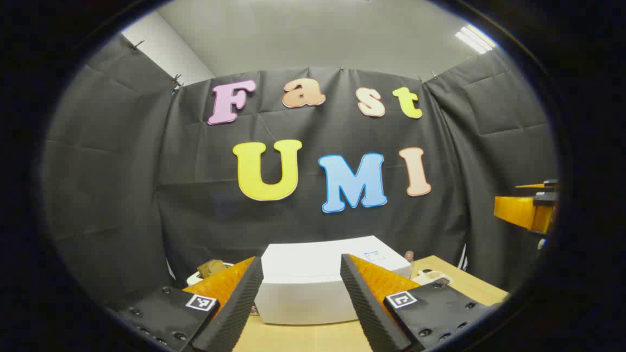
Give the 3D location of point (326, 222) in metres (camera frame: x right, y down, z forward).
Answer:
(0.070, 0.257, 0.821)

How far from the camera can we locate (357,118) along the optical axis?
95.3 cm

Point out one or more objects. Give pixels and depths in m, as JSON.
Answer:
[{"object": "microwave oven", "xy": [326, 285], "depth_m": 0.343}]

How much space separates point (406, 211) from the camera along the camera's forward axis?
0.850m

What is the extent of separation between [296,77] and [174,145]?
909 mm

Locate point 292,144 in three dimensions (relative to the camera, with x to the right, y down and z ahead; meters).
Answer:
(-0.107, -0.184, 0.881)

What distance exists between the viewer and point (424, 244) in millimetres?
807

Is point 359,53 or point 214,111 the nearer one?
point 214,111

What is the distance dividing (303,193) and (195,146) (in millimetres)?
659

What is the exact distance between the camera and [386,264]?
0.386 metres

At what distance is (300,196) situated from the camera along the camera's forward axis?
0.830m

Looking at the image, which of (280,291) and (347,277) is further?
(280,291)

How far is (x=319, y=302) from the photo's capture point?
33.6 centimetres

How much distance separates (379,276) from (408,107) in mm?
1285

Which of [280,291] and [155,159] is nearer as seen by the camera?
[280,291]

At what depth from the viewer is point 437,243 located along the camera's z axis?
0.807 metres

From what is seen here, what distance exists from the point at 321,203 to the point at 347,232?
0.213m

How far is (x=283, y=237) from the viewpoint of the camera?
775 millimetres
